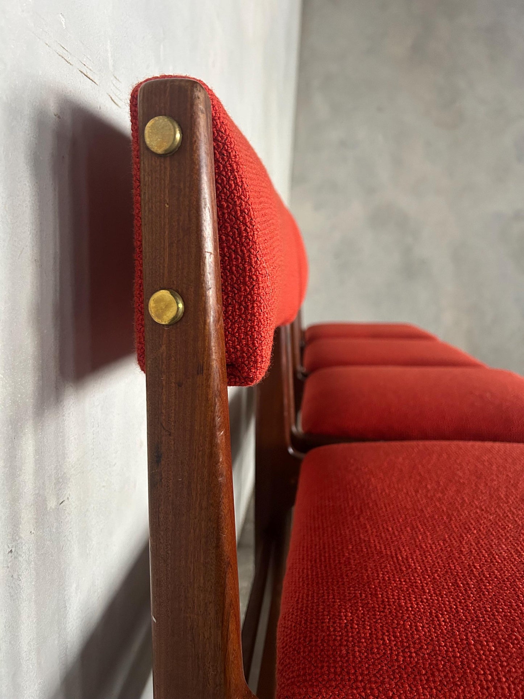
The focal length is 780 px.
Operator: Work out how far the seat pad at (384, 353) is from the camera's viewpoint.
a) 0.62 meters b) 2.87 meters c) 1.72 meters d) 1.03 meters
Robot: c
